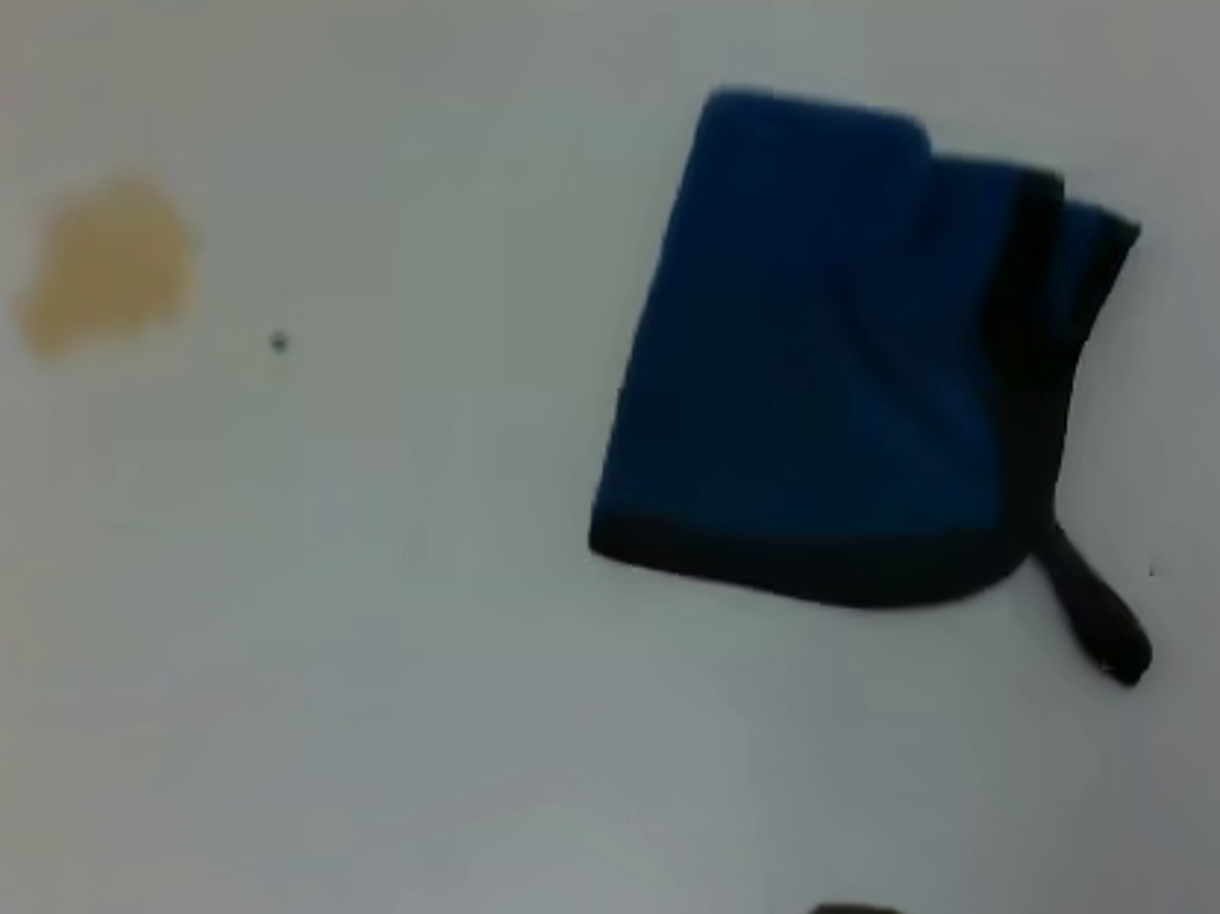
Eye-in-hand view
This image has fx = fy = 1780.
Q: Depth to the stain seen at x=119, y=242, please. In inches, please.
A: The camera is 18.4in from the stain seen at x=119, y=242.
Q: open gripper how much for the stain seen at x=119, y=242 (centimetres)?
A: Around 4.6cm across.
